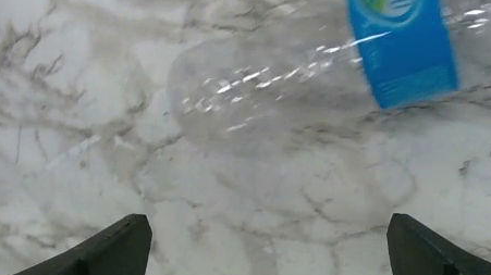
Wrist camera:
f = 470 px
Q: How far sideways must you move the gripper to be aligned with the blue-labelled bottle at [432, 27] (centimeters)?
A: 6.8 cm to the right
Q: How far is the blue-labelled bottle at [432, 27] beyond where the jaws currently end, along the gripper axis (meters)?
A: 0.087 m
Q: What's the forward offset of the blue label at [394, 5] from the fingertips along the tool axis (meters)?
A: 0.099 m
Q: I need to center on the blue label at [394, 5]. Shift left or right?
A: right
